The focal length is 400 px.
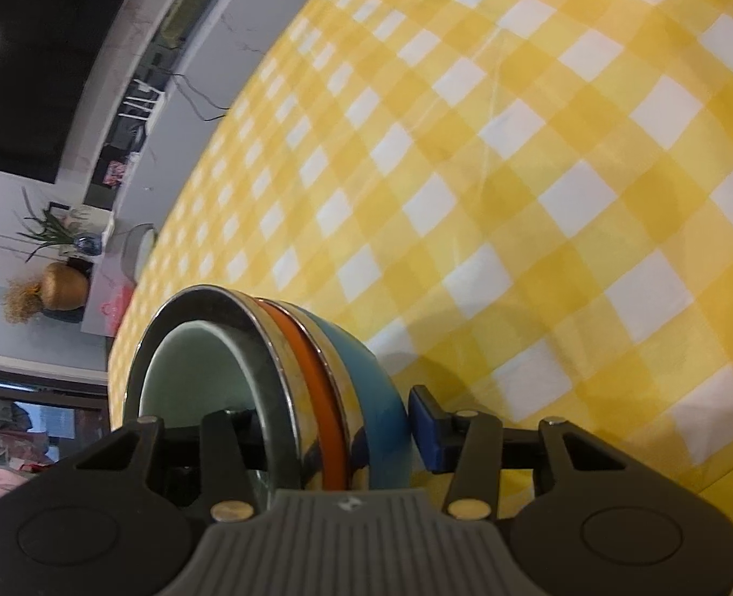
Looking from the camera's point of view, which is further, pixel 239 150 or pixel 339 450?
pixel 239 150

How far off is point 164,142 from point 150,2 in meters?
0.646

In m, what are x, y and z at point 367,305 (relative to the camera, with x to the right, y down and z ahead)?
(0.000, 0.004, 0.238)

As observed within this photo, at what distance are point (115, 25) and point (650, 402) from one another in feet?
6.378

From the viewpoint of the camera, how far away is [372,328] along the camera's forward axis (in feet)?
0.757

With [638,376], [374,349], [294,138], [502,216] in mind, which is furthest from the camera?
[294,138]

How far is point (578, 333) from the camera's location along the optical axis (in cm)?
15.0

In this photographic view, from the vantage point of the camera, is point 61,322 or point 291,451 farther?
point 61,322

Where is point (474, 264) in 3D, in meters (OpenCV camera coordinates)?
(0.052, -0.016, 0.191)

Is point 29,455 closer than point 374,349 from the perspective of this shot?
No

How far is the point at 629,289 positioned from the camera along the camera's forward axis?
0.446 ft

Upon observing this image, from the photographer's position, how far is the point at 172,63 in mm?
1403

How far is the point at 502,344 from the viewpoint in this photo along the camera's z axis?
0.570 ft

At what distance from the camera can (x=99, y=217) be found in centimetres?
180.1

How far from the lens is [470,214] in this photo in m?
0.197

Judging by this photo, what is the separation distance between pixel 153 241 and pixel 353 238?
144.9 cm

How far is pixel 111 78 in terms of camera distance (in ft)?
4.384

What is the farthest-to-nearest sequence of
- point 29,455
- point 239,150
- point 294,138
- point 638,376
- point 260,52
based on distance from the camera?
1. point 29,455
2. point 260,52
3. point 239,150
4. point 294,138
5. point 638,376

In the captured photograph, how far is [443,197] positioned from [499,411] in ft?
0.375

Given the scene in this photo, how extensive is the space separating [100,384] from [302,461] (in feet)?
9.488

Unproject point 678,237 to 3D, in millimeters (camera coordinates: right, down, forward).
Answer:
(123, -24, 122)

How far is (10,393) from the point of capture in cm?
178.7

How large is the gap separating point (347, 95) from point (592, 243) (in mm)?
224
